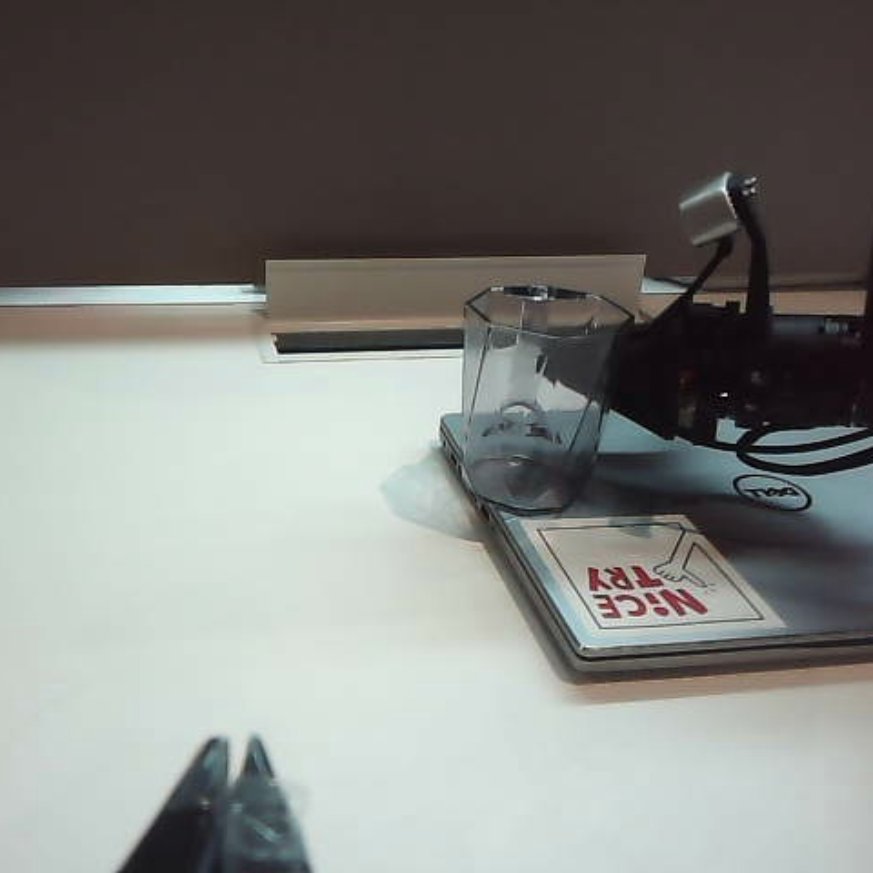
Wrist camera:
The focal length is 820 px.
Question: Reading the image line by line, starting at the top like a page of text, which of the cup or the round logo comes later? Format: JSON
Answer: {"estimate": "the round logo"}

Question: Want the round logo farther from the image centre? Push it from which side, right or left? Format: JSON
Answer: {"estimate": "left"}

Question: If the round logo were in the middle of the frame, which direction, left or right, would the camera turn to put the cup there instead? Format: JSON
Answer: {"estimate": "left"}

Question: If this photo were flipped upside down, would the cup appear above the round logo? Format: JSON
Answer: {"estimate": "no"}

